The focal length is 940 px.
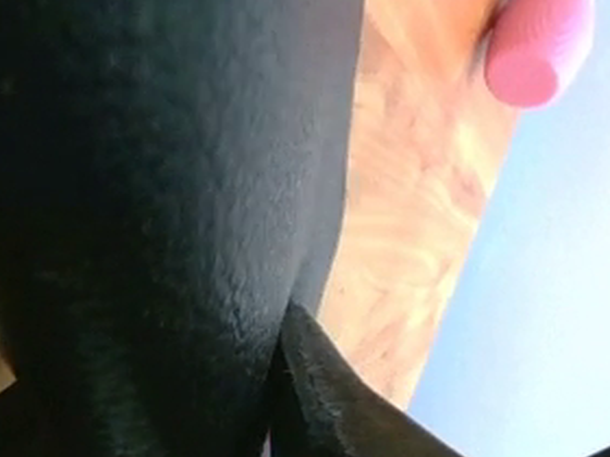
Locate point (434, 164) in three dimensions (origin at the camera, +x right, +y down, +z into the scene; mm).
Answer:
(59, -30, 453)

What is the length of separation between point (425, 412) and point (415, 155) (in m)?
0.446

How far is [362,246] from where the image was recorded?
0.368m

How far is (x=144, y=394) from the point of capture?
0.087m

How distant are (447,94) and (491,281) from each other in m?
0.396

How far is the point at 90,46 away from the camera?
0.173ft

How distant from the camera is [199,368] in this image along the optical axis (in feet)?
0.297

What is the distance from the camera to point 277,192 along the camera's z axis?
0.093 m

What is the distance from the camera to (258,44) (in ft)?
0.232

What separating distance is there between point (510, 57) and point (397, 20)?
158 mm

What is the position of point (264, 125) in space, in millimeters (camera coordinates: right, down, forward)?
(-4, -9, 80)

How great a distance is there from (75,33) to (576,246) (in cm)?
76.3

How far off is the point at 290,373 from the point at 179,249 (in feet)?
0.141

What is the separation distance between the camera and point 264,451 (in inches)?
5.14

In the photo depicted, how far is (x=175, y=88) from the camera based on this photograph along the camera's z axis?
6.1 cm

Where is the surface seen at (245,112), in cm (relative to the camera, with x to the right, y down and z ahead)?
(-0.5, -0.9, 7.3)

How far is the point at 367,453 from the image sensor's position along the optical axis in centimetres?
9.0
